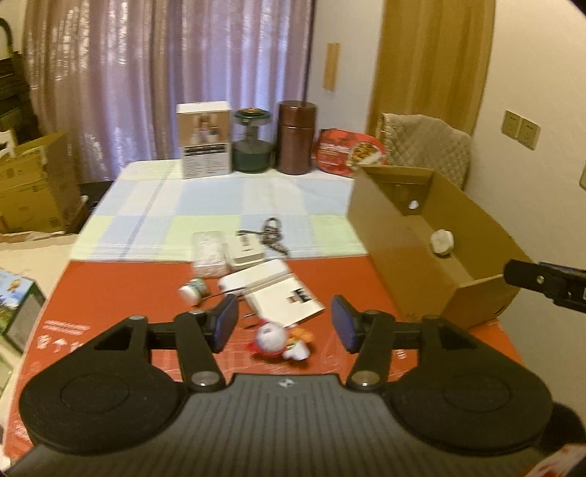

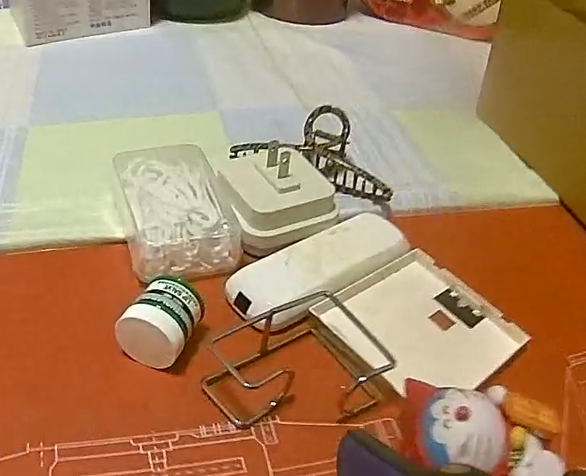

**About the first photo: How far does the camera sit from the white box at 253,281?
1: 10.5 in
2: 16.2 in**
2

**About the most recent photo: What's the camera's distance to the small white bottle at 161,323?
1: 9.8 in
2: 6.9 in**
1

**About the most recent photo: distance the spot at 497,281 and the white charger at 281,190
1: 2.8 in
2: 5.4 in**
2

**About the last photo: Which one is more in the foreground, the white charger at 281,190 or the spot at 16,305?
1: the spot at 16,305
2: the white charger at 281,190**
1

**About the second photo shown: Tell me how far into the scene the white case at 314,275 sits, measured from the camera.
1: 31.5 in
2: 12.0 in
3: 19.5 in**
2

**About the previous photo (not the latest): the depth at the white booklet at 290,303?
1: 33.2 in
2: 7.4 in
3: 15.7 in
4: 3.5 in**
3

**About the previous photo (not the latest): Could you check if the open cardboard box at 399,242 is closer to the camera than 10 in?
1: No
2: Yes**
1

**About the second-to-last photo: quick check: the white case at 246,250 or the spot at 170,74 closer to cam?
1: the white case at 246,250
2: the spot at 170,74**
1

